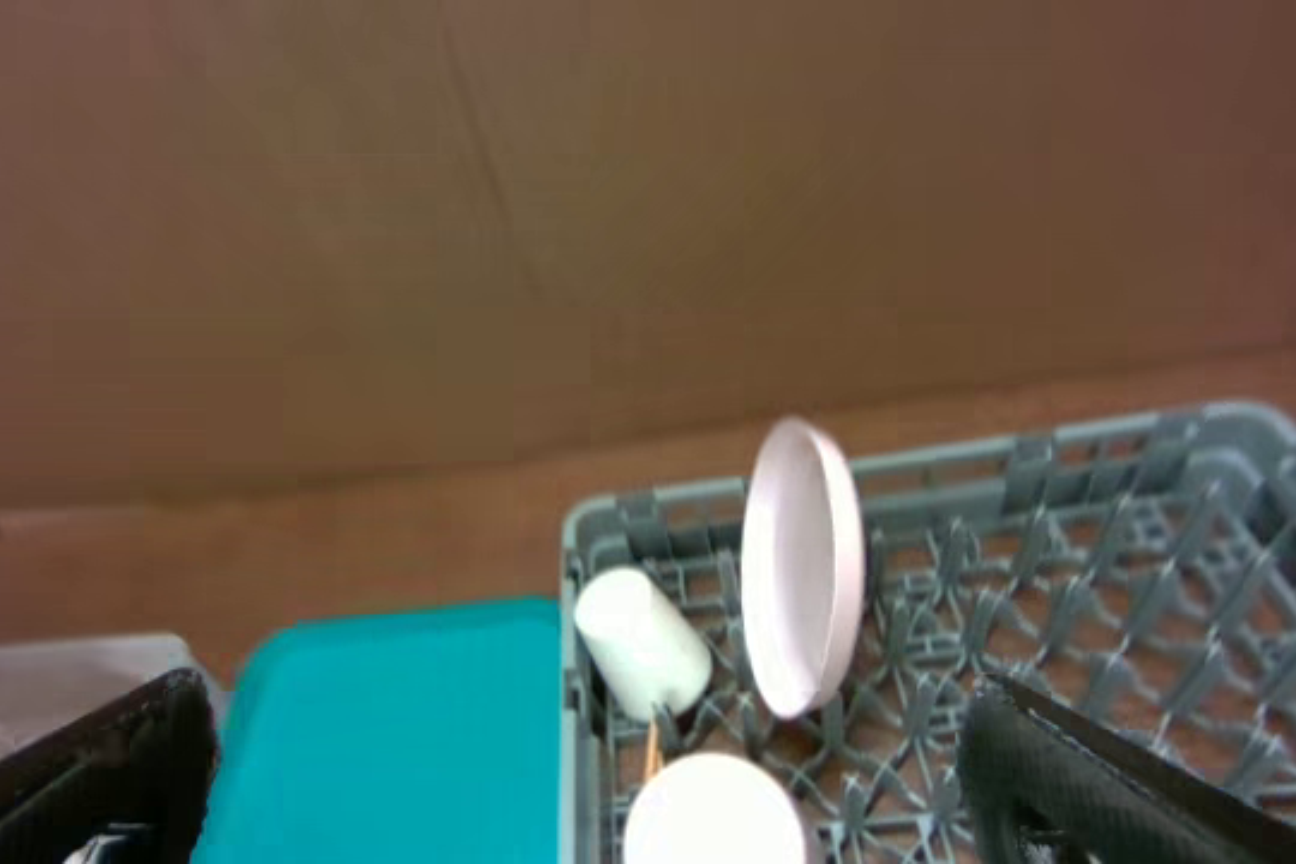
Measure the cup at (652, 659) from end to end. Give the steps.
Physical size ≈ 10.3 cm
Edge pixels: (598, 577), (685, 707)
Apparent size = √((685 - 598)² + (707 - 577)²) = 156 px
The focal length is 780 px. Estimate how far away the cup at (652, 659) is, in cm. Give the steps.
Depth = focal length · physical size / apparent size = 780 · 10.3 / 156 = 51.5 cm
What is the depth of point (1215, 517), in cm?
54.0
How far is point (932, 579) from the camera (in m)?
0.570
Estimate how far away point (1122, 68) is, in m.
0.490
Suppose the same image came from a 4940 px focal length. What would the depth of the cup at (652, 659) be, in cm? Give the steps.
Depth = focal length · physical size / apparent size = 4940 · 10.3 / 156 = 326.2 cm
